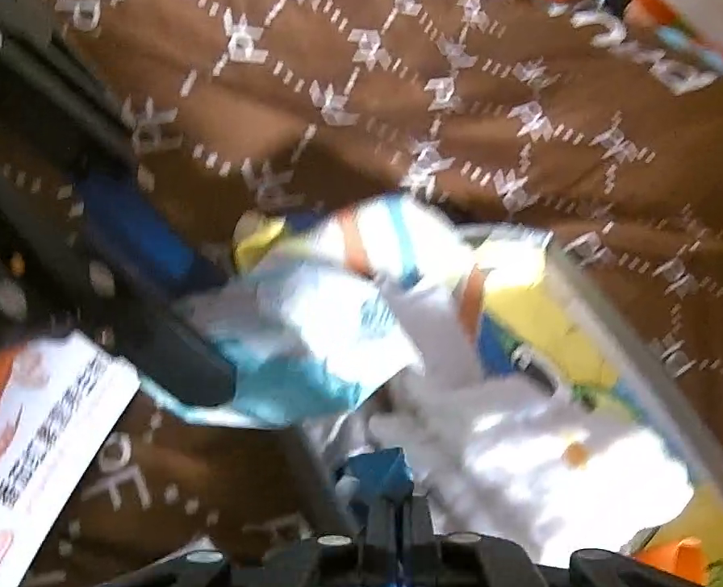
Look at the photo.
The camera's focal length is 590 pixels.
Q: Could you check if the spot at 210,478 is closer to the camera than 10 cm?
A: No
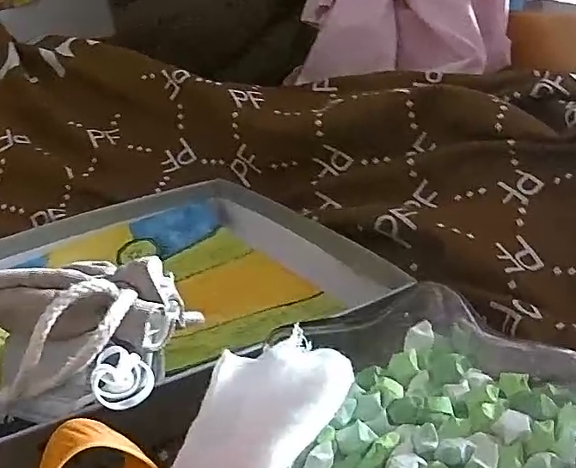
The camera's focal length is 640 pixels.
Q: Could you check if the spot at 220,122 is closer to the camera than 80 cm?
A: Yes
